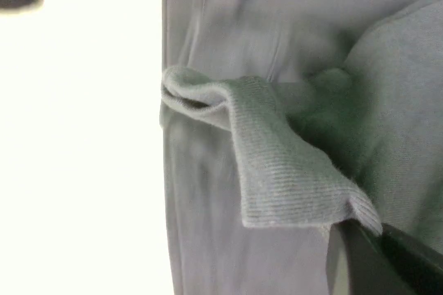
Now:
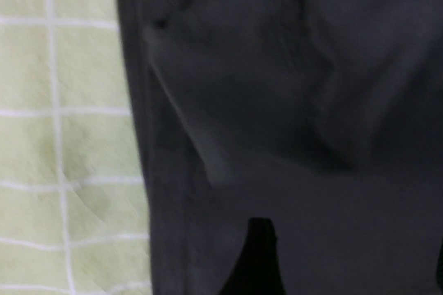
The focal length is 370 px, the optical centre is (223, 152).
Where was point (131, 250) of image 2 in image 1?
out of view
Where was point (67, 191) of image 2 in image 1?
out of view
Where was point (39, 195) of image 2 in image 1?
out of view
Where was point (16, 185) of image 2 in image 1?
out of view
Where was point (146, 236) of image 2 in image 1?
out of view
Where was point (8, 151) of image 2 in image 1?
out of view
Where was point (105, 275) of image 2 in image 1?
out of view
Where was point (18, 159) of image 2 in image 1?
out of view
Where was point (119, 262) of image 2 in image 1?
out of view
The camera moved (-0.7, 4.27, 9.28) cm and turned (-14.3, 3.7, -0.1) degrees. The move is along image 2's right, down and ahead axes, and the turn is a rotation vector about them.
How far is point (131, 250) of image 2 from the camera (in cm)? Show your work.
Same point in image 1: out of view, so can't triangulate
Depth by eye ≈ 21.7 cm
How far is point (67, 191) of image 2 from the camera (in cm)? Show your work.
Same point in image 1: out of view, so can't triangulate
Depth by eye ≈ 18.9 cm
